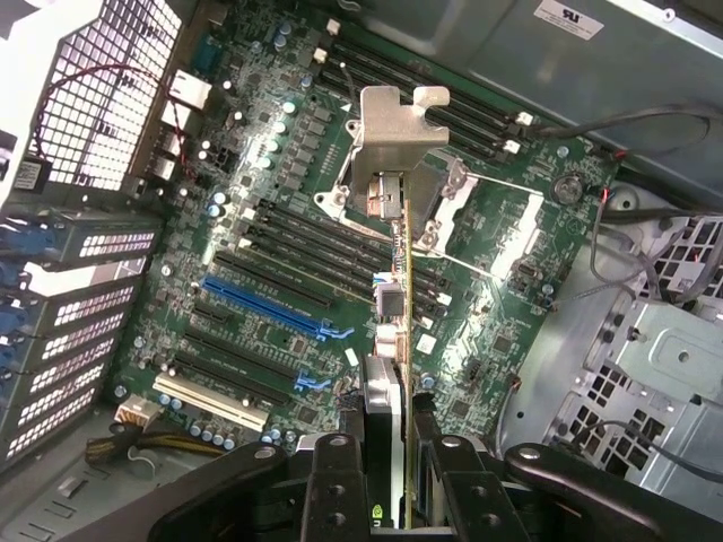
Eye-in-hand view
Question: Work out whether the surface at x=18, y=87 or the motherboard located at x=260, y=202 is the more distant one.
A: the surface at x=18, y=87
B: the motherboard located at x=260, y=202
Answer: B: the motherboard located at x=260, y=202

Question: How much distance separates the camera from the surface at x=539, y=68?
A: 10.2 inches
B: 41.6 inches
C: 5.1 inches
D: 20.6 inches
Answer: A: 10.2 inches

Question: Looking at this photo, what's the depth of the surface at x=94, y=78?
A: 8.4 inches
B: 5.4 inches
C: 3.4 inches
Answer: A: 8.4 inches

